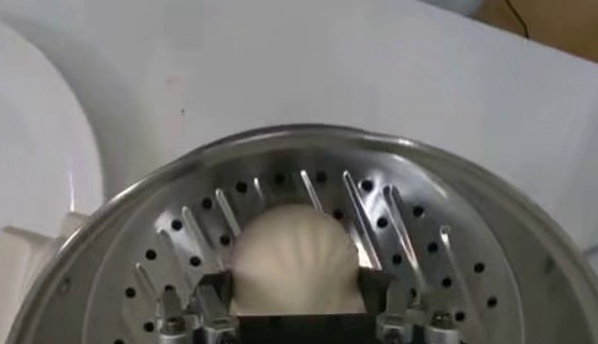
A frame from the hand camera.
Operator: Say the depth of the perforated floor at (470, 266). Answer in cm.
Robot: 25
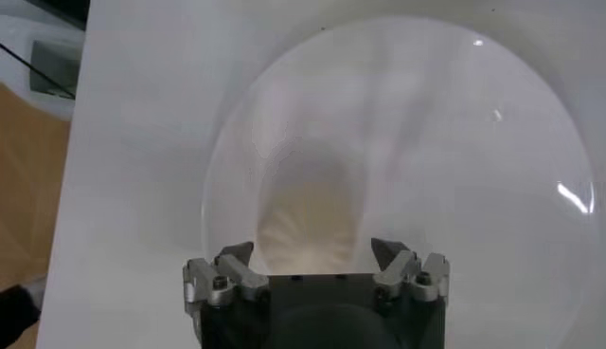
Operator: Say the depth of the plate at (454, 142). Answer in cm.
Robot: 27
